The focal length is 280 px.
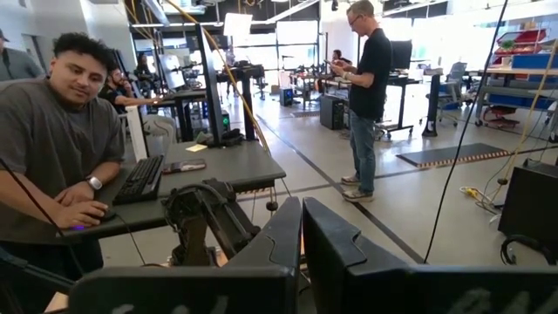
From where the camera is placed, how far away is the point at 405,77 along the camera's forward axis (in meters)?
4.46

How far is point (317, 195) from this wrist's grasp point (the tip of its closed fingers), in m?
2.90

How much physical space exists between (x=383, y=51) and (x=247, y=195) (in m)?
1.86

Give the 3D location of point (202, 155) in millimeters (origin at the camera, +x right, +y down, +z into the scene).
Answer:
(-331, -12, 1275)

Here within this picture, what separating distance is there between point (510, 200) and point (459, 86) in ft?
11.39

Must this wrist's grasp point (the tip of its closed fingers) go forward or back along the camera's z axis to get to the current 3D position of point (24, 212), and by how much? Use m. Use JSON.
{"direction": "forward", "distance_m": 0.682}

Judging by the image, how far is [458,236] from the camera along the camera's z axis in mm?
2206

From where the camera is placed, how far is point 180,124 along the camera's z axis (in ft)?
11.05

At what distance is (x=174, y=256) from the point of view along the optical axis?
0.63 meters

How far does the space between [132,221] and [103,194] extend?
28.1cm

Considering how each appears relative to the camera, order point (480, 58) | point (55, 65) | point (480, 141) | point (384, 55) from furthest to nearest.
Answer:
point (480, 58) > point (480, 141) > point (384, 55) > point (55, 65)

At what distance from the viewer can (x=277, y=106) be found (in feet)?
20.14

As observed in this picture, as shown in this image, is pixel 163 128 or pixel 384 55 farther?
pixel 163 128

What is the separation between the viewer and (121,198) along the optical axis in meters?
1.05

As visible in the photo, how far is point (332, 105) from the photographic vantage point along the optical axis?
17.224 feet

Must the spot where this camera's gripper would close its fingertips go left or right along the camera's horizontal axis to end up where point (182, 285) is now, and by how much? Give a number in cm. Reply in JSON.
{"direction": "left", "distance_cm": 2.2}

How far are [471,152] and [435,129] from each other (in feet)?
2.88

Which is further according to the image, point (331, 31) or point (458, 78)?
point (331, 31)

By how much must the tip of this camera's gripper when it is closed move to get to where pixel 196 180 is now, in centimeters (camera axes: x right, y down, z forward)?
(-30.0, 6.0, 91.8)

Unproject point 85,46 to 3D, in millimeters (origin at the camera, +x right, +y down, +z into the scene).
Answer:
(-653, -381, 958)

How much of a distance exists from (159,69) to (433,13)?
15.278 feet

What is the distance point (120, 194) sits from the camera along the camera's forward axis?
3.541 feet

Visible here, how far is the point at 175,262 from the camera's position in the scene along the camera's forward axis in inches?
24.60

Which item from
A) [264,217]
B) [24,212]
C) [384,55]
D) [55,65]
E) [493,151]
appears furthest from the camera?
[493,151]

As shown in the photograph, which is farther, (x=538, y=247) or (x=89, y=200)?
(x=538, y=247)

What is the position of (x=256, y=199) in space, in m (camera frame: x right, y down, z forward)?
(-0.201, 0.416, 2.898)

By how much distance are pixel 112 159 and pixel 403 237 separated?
6.869ft
